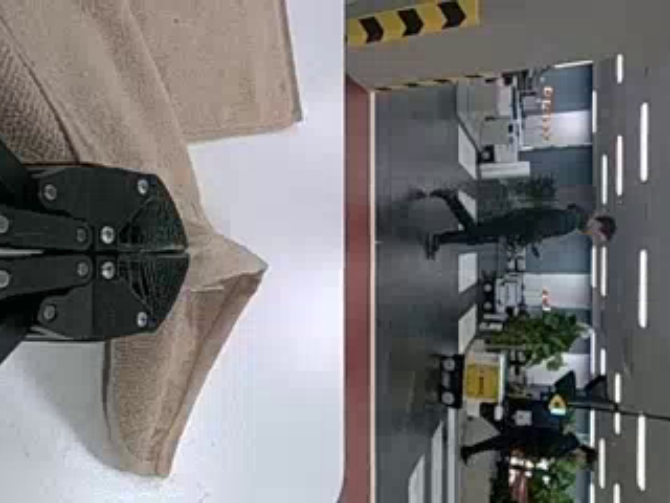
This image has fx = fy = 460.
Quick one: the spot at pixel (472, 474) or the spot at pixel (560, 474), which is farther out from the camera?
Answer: spot at pixel (560, 474)
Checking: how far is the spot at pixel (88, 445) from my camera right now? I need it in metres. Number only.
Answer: 0.27
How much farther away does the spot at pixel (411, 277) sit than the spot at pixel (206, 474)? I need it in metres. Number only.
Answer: 3.80
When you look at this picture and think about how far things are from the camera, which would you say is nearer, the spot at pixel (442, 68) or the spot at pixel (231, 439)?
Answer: spot at pixel (231, 439)
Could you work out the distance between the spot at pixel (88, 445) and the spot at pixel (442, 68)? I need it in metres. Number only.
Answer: 2.66
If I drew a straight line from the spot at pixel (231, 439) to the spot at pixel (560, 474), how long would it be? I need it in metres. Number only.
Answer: 12.80
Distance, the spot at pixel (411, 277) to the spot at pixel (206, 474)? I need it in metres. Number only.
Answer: 3.88
